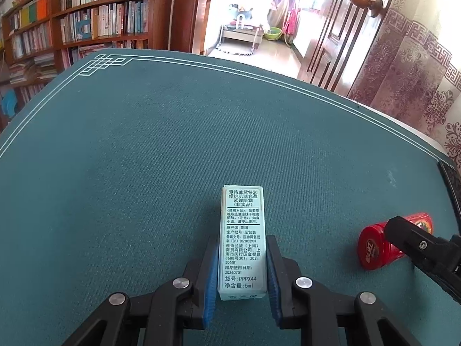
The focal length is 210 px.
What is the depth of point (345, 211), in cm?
16.3
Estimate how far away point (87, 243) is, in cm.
11.2
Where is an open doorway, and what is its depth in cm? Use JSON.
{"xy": [254, 18], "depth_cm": 216.1}
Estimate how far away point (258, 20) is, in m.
2.262
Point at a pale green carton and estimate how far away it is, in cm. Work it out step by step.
Position in the image: (242, 244)
Edges: (219, 242), (265, 242)
Apparent size = 265 - 219 = 46 px
Physical size ≈ 2.5 cm
Depth = focal length * physical size / apparent size = 210 * 2.5 / 46 = 11.4 cm
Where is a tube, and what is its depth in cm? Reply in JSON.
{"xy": [375, 244], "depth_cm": 12.6}
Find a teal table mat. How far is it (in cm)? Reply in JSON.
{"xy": [139, 164], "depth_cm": 15.4}
